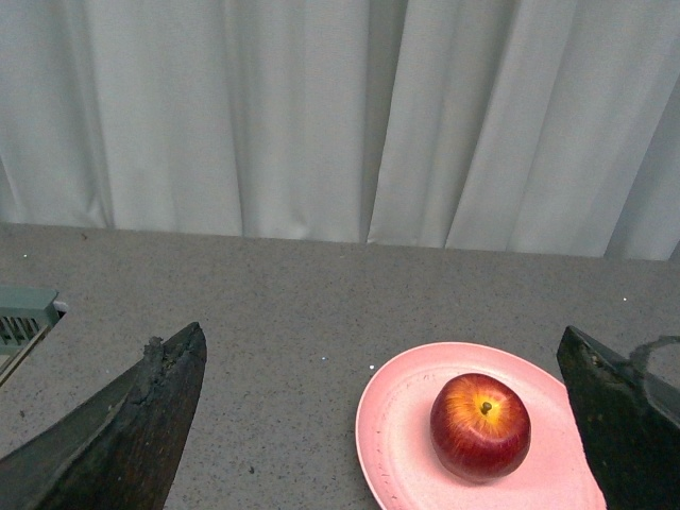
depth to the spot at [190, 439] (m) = 0.382
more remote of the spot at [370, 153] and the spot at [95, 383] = spot at [370, 153]
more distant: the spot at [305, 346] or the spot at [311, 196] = spot at [311, 196]
